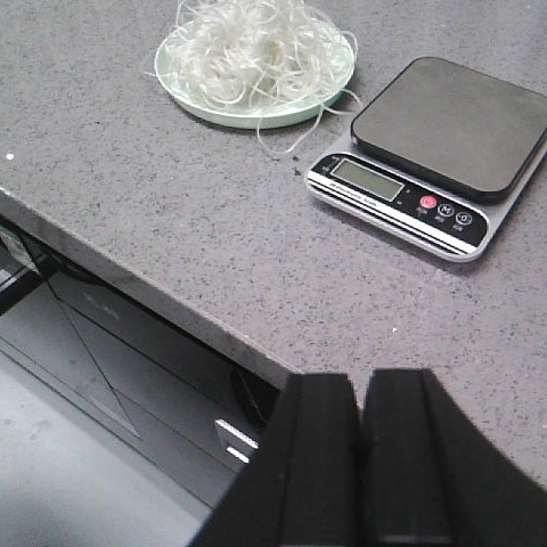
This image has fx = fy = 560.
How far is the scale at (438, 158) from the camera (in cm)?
44.2
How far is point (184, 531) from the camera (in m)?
1.052
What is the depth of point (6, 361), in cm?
125.1
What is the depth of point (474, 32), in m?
0.621
